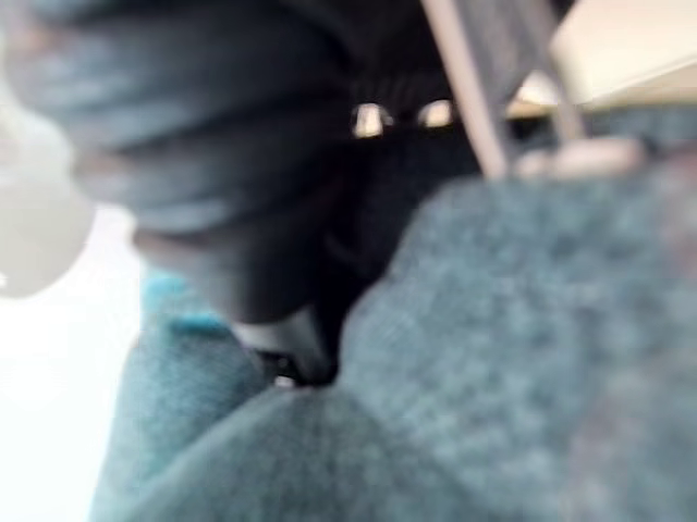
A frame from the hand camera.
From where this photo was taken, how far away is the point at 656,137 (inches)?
About 1.8 in.
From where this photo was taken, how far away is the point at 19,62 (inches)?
About 1.9 in.
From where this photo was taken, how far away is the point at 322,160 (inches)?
About 2.4 in.
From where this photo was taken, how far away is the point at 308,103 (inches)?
About 2.3 in.
